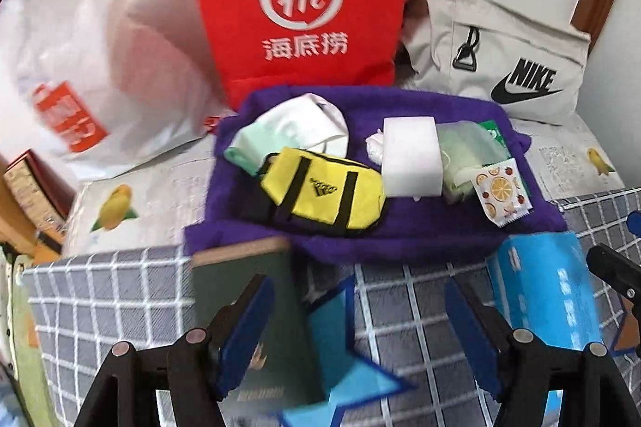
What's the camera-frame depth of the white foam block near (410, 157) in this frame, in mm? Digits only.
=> 236
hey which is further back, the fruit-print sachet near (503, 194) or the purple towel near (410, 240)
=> fruit-print sachet
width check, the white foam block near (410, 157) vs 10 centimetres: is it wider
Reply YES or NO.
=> NO
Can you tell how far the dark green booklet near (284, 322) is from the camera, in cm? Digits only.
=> 16.6
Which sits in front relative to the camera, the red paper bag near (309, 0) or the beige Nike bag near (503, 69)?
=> red paper bag
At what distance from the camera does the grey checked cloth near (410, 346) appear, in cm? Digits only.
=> 21.6
